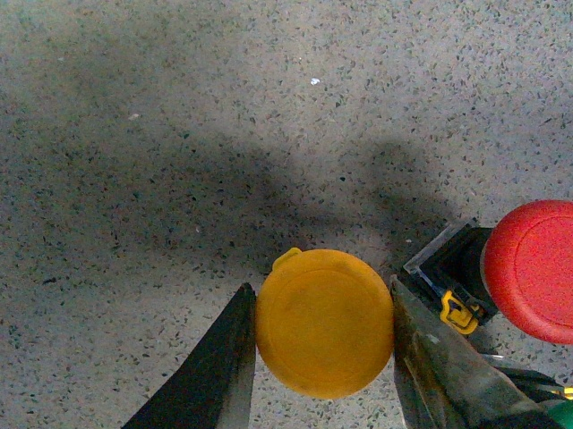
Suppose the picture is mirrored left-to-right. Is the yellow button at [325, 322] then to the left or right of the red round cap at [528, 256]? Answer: Right.
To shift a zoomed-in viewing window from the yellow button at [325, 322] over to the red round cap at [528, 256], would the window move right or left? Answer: Right.
